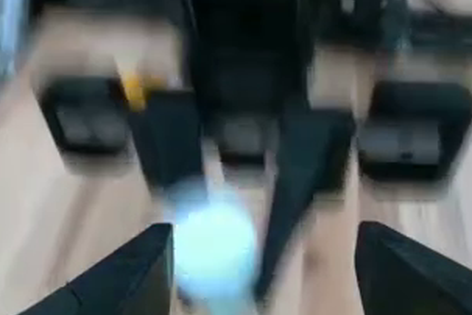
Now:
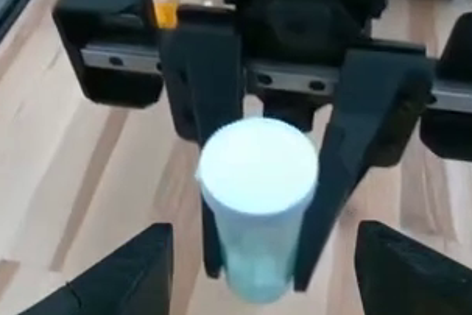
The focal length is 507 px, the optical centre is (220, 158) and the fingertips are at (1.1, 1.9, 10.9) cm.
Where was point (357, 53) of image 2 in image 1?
[294, 114]
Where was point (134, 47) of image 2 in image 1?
[106, 118]
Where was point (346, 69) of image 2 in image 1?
[286, 127]
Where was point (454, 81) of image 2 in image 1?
[378, 133]
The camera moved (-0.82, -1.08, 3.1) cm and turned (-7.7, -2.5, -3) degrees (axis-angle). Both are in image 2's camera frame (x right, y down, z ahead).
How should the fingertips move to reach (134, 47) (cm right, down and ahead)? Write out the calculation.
Same point in image 1: (106, 118)
Lens distortion: small
Corrected for the turn = (106, 118) rotated by (7.7, 2.5, 3) degrees = (131, 44)
Shift in x = 131 - 134 = -3 px, too small to triangulate
Estimated depth ≈ 20.1 cm
Right of the camera = (x - centre x) · depth / focal length = (134 - 220) · 20.1 / 507 = -3.4 cm
Down from the camera = (y - centre y) · depth / focal length = (47 - 158) · 20.1 / 507 = -4.4 cm
From the fingertips = (right, down, depth) - fingertips = (-3.4, -4.4, 20.1) - (1.1, 1.9, 10.9) = (-4.5, -6.3, 9.2) cm
Between the fingers? no
